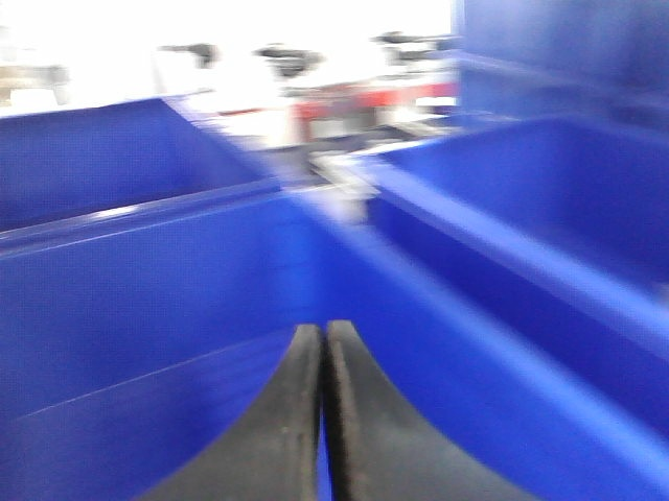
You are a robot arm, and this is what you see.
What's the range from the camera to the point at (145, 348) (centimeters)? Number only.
50.1

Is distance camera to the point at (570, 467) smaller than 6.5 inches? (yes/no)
No

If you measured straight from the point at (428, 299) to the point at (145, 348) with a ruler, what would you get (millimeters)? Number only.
291

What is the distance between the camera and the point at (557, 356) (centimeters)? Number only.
39.5

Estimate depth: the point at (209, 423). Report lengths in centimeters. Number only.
45.9

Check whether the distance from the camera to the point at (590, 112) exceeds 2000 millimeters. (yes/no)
No

